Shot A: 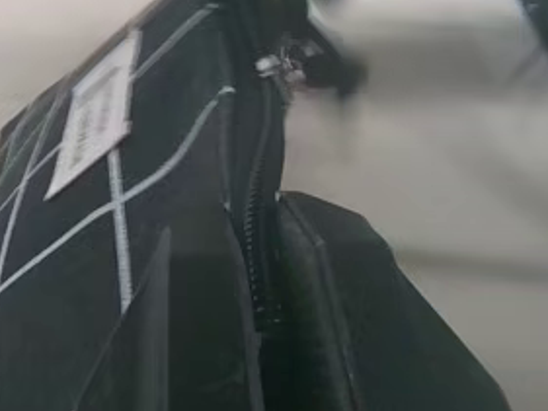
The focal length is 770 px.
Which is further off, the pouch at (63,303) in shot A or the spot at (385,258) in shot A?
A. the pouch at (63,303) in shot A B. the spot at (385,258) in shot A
A
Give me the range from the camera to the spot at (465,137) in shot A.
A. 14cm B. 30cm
B
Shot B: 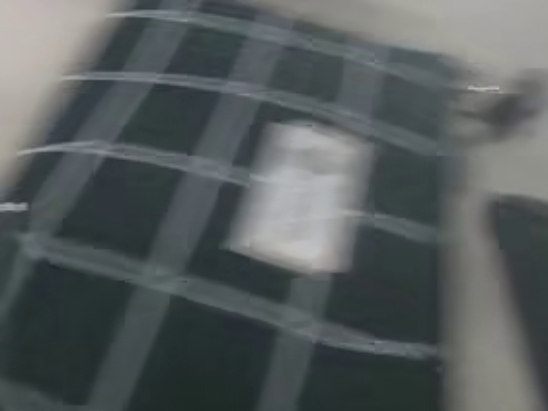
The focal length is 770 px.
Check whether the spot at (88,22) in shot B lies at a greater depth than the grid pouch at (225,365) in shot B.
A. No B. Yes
B
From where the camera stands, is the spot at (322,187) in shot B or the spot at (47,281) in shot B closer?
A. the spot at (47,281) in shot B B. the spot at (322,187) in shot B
A
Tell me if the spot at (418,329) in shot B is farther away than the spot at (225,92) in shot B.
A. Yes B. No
B
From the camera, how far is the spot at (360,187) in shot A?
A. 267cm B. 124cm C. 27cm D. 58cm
C
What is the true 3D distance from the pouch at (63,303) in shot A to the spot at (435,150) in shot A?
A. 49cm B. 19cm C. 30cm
B
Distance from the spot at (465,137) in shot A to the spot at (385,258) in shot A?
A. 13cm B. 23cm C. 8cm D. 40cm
B
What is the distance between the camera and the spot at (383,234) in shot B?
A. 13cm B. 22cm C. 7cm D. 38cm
B
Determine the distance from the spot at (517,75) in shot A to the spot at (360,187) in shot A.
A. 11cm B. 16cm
A
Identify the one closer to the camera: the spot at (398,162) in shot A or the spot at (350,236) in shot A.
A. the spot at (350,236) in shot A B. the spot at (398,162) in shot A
A
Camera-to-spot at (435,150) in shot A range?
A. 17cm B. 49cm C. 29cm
C
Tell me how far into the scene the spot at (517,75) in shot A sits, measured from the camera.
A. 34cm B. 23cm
A
